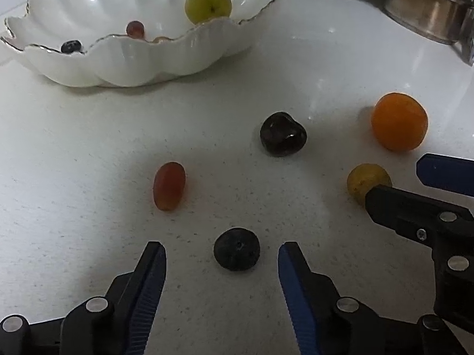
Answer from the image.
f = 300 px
(1) What's the camera's distance to the scalloped white bowl located at x=91, y=10 (mm)?
Solution: 309 millimetres
(2) gripper aperture needed for the dark fruit located at x=237, y=249 (mm)?
Solution: 23 millimetres
(3) The dark fruit located at x=237, y=249 is how far from the camera (mm)?
Solution: 138 millimetres
